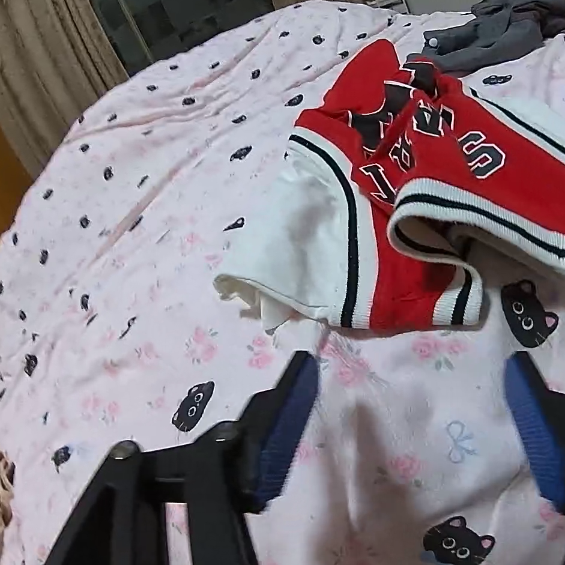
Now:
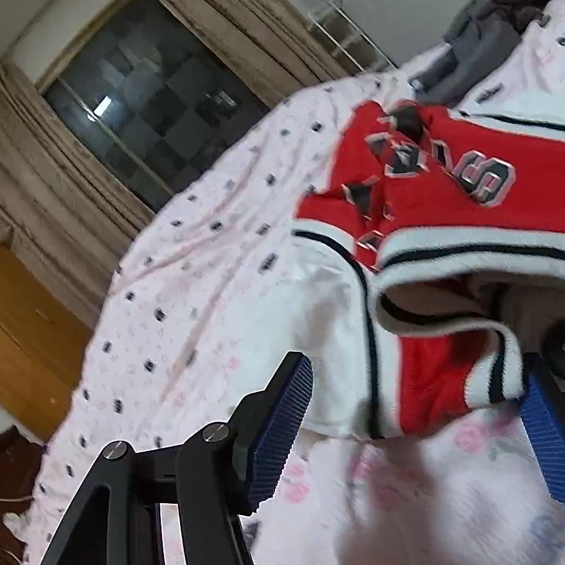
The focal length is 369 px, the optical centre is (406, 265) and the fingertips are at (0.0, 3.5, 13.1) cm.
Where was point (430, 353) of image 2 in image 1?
[406, 270]
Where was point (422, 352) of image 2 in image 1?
[398, 267]
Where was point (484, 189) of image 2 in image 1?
[478, 165]
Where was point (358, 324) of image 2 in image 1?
[342, 234]
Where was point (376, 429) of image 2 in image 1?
[347, 320]
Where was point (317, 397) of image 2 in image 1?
[299, 282]
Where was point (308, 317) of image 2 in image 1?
[300, 215]
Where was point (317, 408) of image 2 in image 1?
[297, 291]
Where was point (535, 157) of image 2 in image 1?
[524, 156]
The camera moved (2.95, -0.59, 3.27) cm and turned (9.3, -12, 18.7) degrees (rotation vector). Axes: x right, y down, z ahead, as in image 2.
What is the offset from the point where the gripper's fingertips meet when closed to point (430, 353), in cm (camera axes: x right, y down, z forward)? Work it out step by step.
In image 1: (406, 270)
Lens distortion: small
Without the rotation = (406, 270) rotated by (-9.3, 12, -18.7) degrees = (495, 317)
Disparity in x = 495 - 430 = 65 px
Pixels from centre = 495 - 406 = 89 px
Depth = (focal length × move right - pixels from centre × move ahead) / disparity = (369 × 2.95 - 89 × 3.27) / 65 = (1088.55 - 291.03) / 65 = 797.52 / 65 = 12.3 cm
Right of the camera = (x - centre x) × depth / focal length = (430 - 406) × 12.3 / 369 = 0.8 cm
Down from the camera = (y - centre y) × depth / focal length = (353 - 265) × 12.3 / 369 = 2.9 cm
Offset = (right, down, depth) - fingertips = (0.8, 2.9, 12.3) - (0.0, 3.5, 13.1) = (0.8, -0.6, -0.8) cm
Would the fingertips close on that exact spot? yes
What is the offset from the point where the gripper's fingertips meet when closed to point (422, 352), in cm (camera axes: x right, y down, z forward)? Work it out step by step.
In image 1: (398, 267)
Lens distortion: small
Without the rotation = (398, 267) rotated by (-9.3, 12, -18.7) degrees = (486, 317)
Disparity in x = 486 - 422 = 64 px
Pixels from centre = 486 - 406 = 80 px
Depth = (focal length × move right - pixels from centre × move ahead) / disparity = (369 × 2.95 - 80 × 3.27) / 64 = (1088.55 - 261.6) / 64 = 826.95 / 64 = 12.9 cm
Right of the camera = (x - centre x) × depth / focal length = (422 - 406) × 12.9 / 369 = 0.6 cm
Down from the camera = (y - centre y) × depth / focal length = (352 - 265) × 12.9 / 369 = 3.0 cm
Offset = (right, down, depth) - fingertips = (0.6, 3.0, 12.9) - (0.0, 3.5, 13.1) = (0.6, -0.5, -0.2) cm
Would the fingertips close on that exact spot? yes
